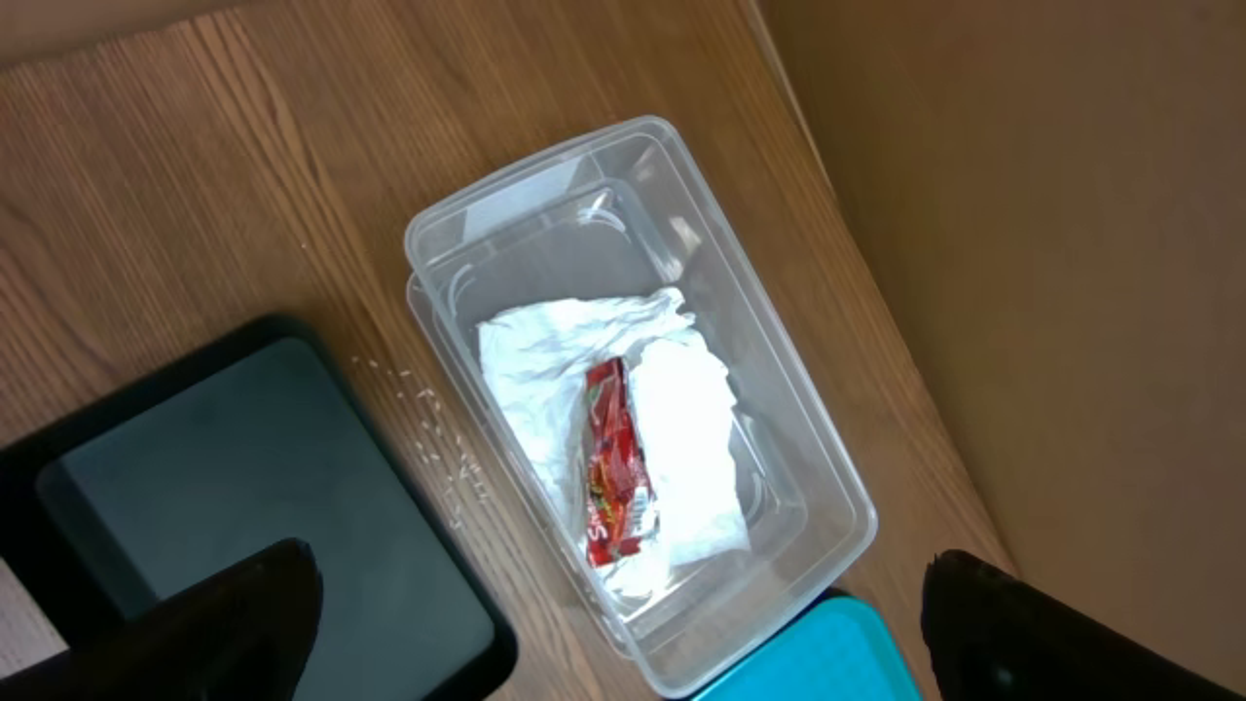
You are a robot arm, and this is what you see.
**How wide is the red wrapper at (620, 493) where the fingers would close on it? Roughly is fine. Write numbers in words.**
Thirty-nine millimetres

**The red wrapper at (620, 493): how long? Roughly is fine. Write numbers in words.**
One hundred thirty millimetres

